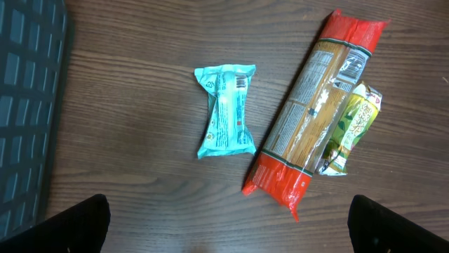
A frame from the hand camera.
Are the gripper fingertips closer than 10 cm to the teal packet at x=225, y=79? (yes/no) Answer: no
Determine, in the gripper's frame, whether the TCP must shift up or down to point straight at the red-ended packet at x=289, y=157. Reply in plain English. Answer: Shift down.
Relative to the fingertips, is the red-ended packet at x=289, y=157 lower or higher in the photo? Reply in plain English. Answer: In the photo, the red-ended packet at x=289, y=157 appears higher than the fingertips.
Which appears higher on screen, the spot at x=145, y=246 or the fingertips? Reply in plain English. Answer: The fingertips are higher in the frame.
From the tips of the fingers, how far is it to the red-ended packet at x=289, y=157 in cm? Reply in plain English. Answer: The gap is 22.1 cm.
